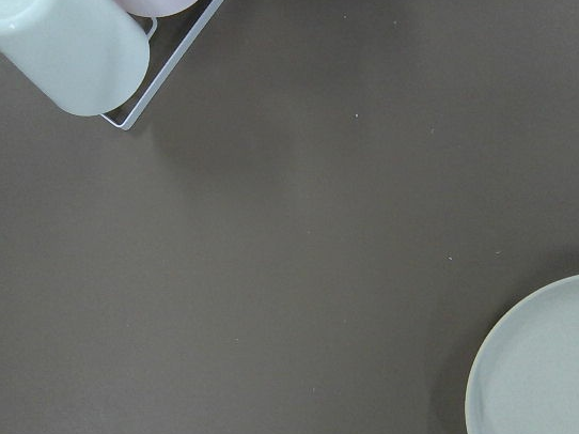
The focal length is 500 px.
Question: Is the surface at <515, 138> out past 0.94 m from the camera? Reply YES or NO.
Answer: NO

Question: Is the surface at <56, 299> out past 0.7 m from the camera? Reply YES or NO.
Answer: NO

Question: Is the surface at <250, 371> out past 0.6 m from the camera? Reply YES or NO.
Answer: NO

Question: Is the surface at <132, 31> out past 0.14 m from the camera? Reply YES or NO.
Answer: YES

